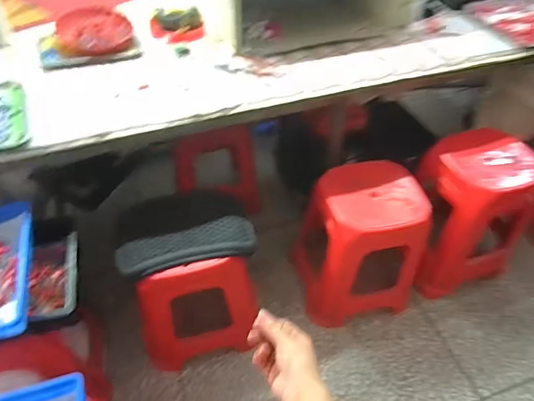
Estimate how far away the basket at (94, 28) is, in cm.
129.5
